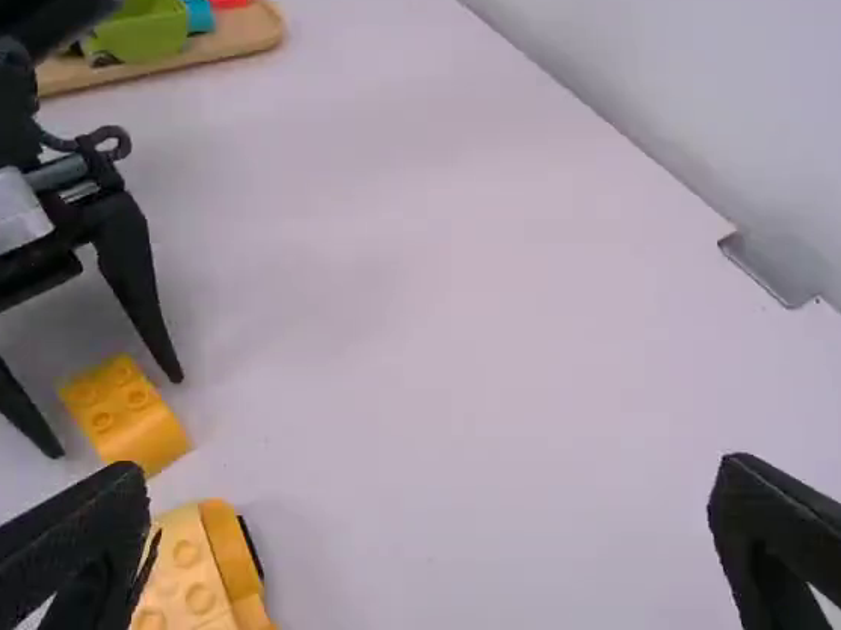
How far forward must the end effector still travel before its fingertips draw level with the studded yellow block at pixel [113, 402]?
A) 13.4cm
B) 5.1cm
C) 8.3cm
Answer: A
How far must I translate sideways so my jaws align with the studded yellow block at pixel [113, 402]?
A) 13.8cm left
B) 13.8cm right
Answer: A
